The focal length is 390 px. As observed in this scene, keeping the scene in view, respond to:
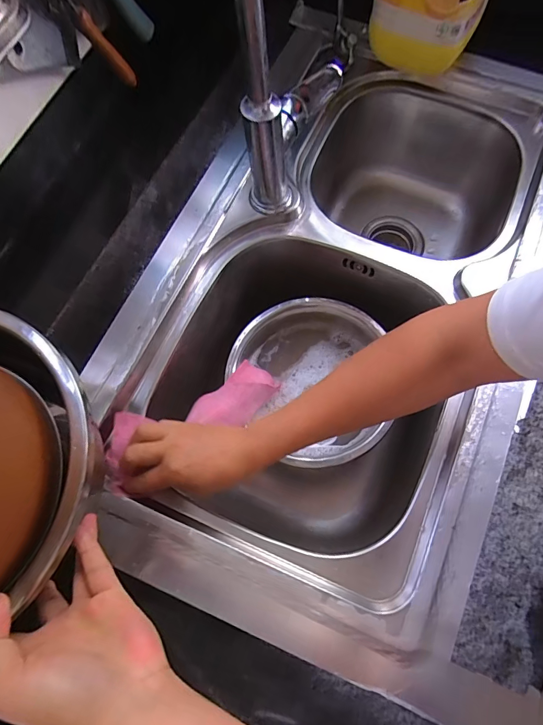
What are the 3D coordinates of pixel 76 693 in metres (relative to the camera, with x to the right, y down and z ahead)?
(-0.107, 0.184, 0.209)

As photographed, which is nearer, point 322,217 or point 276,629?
point 276,629

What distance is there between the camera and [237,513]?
1.671ft

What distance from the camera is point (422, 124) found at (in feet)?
2.137

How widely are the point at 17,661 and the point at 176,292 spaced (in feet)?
1.175

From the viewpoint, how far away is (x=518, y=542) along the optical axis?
342 mm

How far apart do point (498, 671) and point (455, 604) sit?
0.205 ft

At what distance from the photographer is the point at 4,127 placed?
18.40 inches

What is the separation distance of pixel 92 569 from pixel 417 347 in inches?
11.87

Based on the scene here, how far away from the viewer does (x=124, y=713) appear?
20.7cm

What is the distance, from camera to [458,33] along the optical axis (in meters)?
0.490

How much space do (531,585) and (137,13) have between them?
75.2 centimetres

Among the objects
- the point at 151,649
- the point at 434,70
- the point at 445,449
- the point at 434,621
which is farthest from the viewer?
the point at 434,70

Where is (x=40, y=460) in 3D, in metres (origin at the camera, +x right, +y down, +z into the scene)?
(-0.164, 0.073, 0.287)

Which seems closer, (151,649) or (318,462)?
(151,649)

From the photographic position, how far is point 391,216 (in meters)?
0.710

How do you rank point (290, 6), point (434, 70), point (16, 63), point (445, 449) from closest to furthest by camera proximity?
point (445, 449) → point (16, 63) → point (434, 70) → point (290, 6)

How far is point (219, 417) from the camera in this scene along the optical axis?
18.10 inches

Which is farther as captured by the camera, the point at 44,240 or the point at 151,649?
the point at 44,240

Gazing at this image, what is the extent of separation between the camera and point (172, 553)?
369mm

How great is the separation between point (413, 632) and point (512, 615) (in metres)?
0.095

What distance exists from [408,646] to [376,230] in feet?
2.099

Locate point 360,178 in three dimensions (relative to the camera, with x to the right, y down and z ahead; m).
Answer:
(0.160, -0.315, 0.695)
